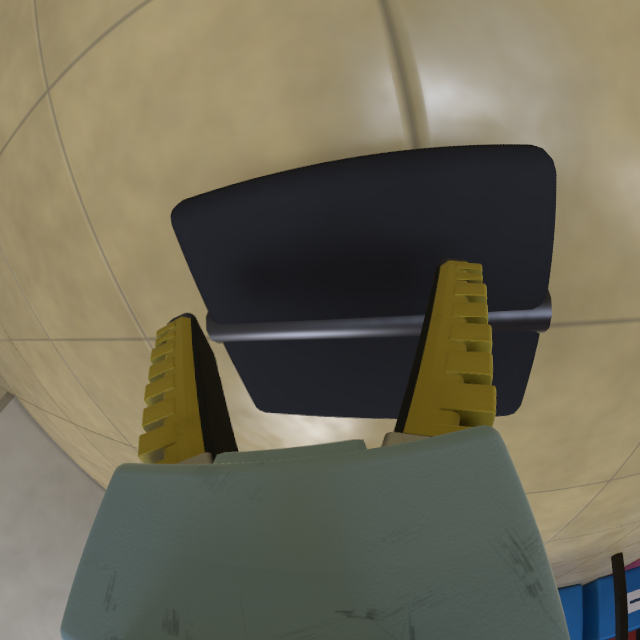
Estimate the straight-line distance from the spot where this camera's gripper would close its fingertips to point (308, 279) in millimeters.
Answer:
69

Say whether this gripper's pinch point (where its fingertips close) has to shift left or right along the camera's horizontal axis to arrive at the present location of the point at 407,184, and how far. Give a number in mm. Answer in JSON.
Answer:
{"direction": "right", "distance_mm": 48}

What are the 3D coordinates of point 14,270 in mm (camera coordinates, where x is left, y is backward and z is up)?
(831, -578, 135)

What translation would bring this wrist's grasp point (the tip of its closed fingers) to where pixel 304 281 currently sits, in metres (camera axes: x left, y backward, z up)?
(0.008, -0.066, 0.022)

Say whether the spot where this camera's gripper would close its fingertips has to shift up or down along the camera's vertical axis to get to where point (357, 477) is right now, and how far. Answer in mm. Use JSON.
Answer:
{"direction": "down", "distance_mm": 27}

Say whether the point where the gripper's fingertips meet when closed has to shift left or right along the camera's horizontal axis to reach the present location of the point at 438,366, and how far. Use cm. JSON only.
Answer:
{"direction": "right", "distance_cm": 3.1}

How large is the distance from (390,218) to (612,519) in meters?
1.30

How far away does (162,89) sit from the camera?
0.28m

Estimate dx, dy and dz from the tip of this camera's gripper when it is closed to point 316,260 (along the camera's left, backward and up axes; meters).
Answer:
(0.000, -0.055, 0.034)

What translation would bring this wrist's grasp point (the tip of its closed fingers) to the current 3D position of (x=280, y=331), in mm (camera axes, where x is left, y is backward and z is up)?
(27, -94, -12)

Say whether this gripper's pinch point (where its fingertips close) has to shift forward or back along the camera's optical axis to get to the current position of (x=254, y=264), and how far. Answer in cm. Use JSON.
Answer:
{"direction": "forward", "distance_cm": 6.7}

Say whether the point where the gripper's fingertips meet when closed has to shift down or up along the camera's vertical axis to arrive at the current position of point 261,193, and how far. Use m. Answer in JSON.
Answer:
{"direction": "up", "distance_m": 0.073}

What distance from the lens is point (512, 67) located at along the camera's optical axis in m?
0.19

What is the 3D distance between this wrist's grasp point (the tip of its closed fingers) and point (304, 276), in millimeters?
69

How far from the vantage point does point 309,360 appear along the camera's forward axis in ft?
0.81

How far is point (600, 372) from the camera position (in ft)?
1.14

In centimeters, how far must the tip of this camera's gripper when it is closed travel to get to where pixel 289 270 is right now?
7.2

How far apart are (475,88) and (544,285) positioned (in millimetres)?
201

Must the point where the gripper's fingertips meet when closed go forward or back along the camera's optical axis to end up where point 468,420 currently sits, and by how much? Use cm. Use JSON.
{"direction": "back", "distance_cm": 7.8}

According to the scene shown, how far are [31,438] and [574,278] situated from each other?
2.88 metres
